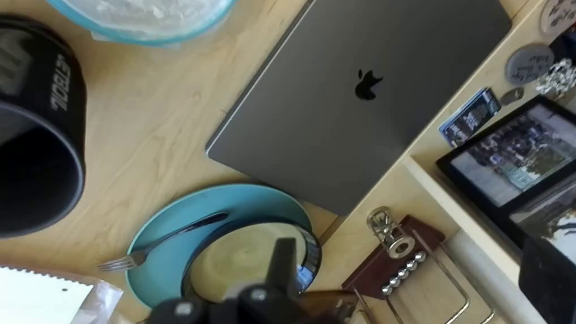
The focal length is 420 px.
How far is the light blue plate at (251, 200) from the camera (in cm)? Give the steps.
True size ≈ 23.4 cm
Opposite edges: (126, 275), (285, 193)
Apparent size = sqrt((285 - 126)^2 + (275 - 193)^2) = 179 px
Distance = focal length * true size / apparent size = 420 * 23.4 / 179 = 54.9 cm
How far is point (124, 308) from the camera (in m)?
0.593
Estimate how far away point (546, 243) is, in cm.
15.0
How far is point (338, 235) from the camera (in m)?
0.675
